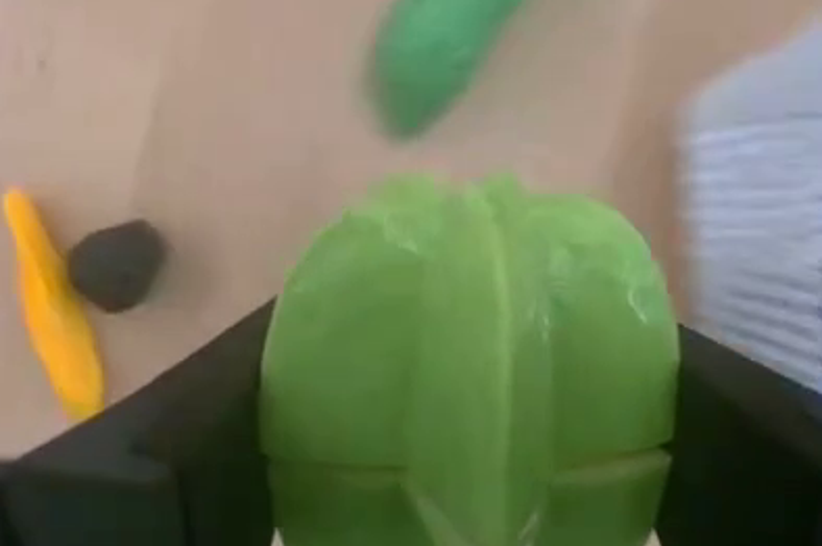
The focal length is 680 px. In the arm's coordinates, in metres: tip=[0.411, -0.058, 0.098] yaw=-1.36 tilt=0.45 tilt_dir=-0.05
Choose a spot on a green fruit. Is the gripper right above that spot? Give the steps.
Green fruit: pixel (470, 353)
Spot straight below the gripper: (446, 346)
Gap right in the image ≈ -0.006 m, after correcting for the viewing angle (in raw pixels, the point is right of the landing spot)
Gap up in the image ≈ 0.002 m
Image right, in the arm's axes = (cos(yaw), sin(yaw)) = (cos(-1.36), sin(-1.36)) = (0.209, -0.978)
Image up, in the arm's axes = (-sin(yaw), cos(yaw)) = (0.978, 0.209)
Move = gap right × image right + gap up × image up = -0.006 × (0.209, -0.978) + 0.002 × (0.978, 0.209) = (0.001, 0.006) m
New position = tip + move = (0.411, -0.058) + (0.001, 0.006) = (0.412, -0.052) m
Distance to move = √(0.001² + 0.006²) = 0.006 m
Lined up (within 0.02 m)? 0.006 < 0.02, so yes
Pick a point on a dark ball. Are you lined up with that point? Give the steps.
Dark ball: pixel (117, 257)
Spot straight below the gripper: (446, 346)
Gap right in the image ≈ -0.072 m
Gap up in the image ≈ 0.016 m
Image right, in the arm's axes = (cos(yaw), sin(yaw)) = (cos(-1.36), sin(-1.36)) = (0.209, -0.978)
Image up, in the arm's axes = (-sin(yaw), cos(yaw)) = (0.978, 0.209)
Move = gap right × image right + gap up × image up = -0.072 × (0.209, -0.978) + 0.016 × (0.978, 0.209) = (0.001, 0.074) m
New position = tip + move = (0.411, -0.058) + (0.001, 0.074) = (0.412, 0.016) m
Distance to move = √(0.001² + 0.074²) = 0.074 m
Lined up (within 0.02 m)? 0.074 ≥ 0.02, so no
